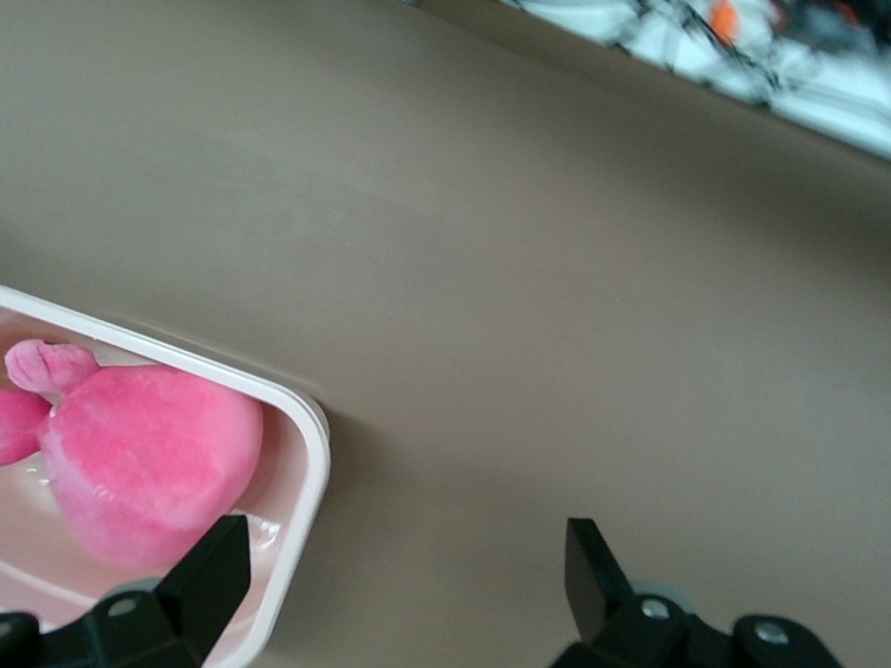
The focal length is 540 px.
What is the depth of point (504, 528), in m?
0.54
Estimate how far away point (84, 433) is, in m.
0.41
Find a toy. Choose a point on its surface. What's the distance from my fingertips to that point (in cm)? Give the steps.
Where the fingertips would meet: pixel (413, 532), depth ≈ 16.4 cm
Toy: pixel (146, 468), depth ≈ 40.6 cm
Forward = object depth - fingertip depth = 40.6 - 16.4 = 24.2 cm
Right of the fingertips ≈ -21.9 cm
Down from the fingertips ≈ 4.1 cm
Distance = sqrt(forward^2 + right^2 + down^2) = sqrt(24.2^2 + (-21.9)^2 + 4.1^2) = 32.9 cm
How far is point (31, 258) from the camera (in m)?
0.54
